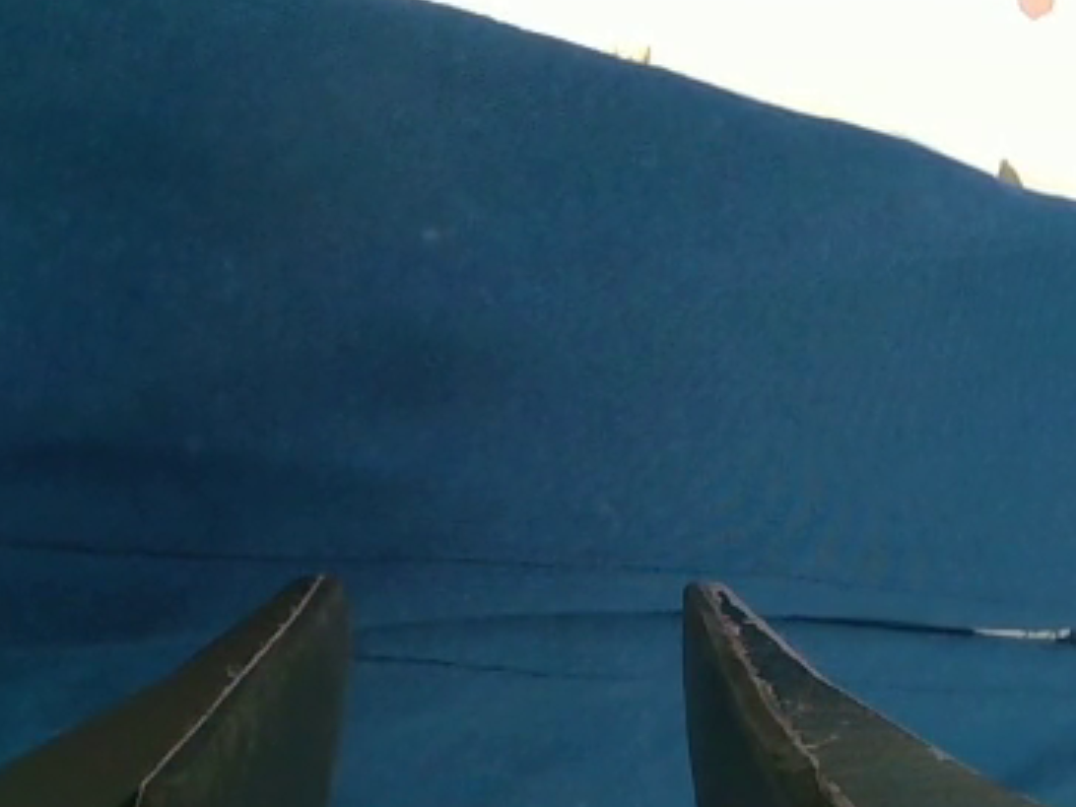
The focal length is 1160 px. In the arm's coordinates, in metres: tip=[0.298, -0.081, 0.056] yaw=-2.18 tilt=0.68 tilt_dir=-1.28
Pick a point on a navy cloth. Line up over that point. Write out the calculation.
Navy cloth: at (99, 270)
Spot straight below the gripper: (404, 491)
Offset right in the picture ≈ -0.042 m
Offset up in the picture ≈ 0.039 m
Picture right, in the arm's axes = (cos(yaw), sin(yaw)) = (cos(-2.18), sin(-2.18)) = (-0.572, -0.820)
Picture up, in the arm's axes = (-sin(yaw), cos(yaw)) = (0.820, -0.572)
Move = offset right × picture right + offset up × picture up = -0.042 × (-0.572, -0.820) + 0.039 × (0.820, -0.572) = (0.056, 0.012) m
Goal = tip + move = (0.298, -0.081) + (0.056, 0.012) = (0.354, -0.069) m
Length of the move = √(0.056² + 0.012²) = 0.057 m
Lined up before the move (within 0.02 m)? 0.057 ≥ 0.02, so no
